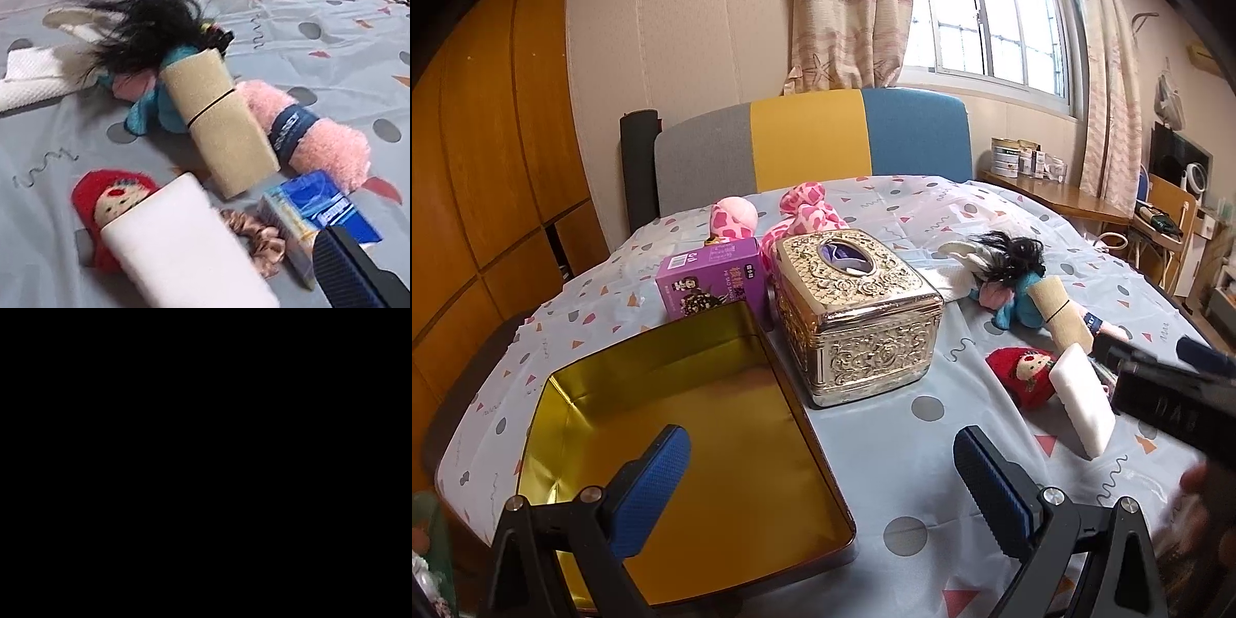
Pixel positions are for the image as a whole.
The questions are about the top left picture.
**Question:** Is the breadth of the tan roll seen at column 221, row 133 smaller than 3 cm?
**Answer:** no

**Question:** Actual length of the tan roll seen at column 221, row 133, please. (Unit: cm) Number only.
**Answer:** 10

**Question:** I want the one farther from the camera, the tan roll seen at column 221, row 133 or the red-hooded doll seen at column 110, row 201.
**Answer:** tan roll

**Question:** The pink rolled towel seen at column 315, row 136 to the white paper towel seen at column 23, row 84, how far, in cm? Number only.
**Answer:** 25

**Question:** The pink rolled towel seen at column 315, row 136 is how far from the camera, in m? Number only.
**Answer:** 0.28

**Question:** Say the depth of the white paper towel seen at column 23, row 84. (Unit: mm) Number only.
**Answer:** 348

